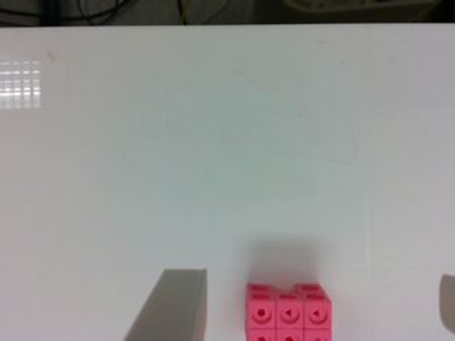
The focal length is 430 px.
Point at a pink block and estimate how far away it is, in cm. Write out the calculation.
Location: (316, 301)
Edges: (303, 307), (330, 305)
Size in the image = √((330 - 303)² + (307 - 305)²) = 27 px
Actual size ≈ 1.9 cm
Depth = focal length · actual size / size in the image = 430 · 1.9 / 27 = 30.3 cm
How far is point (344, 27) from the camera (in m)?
0.339
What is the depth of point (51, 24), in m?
1.248
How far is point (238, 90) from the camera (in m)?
0.340
